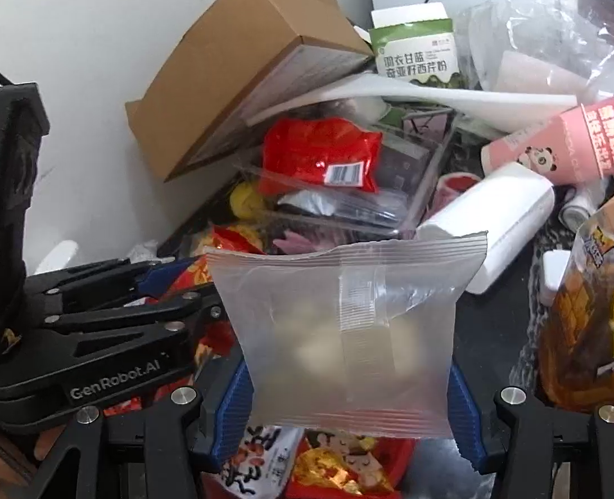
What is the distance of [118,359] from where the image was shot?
0.093m

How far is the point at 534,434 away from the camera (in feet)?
0.176

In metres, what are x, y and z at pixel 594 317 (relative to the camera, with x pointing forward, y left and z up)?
(0.120, -0.135, -0.035)

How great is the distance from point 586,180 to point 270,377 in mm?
355

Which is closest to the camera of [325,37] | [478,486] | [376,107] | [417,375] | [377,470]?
[417,375]

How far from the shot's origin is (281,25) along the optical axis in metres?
0.239

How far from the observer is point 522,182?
10.82 inches

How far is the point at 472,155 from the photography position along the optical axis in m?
0.414

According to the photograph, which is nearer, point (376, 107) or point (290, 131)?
point (290, 131)

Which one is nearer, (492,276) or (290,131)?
(492,276)

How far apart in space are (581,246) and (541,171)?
0.198 m

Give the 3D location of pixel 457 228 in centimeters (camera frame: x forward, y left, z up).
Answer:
(26.0, -12.1, 1.7)

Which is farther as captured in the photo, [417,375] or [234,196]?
[234,196]

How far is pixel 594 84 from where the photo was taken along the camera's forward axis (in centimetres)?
26.6

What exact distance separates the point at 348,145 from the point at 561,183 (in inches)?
9.30

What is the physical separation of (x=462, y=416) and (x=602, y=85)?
43.1 cm

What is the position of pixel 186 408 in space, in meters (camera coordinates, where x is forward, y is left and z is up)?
(0.074, 0.030, -0.038)

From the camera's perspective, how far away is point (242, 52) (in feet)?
0.859

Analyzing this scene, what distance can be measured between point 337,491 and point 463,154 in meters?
0.430

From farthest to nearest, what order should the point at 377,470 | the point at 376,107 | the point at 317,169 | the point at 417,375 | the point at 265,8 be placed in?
the point at 376,107 > the point at 317,169 > the point at 265,8 > the point at 377,470 > the point at 417,375

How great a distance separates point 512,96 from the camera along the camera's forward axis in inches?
9.50

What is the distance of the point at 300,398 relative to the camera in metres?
0.095

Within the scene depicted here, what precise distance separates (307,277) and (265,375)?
0.106 feet
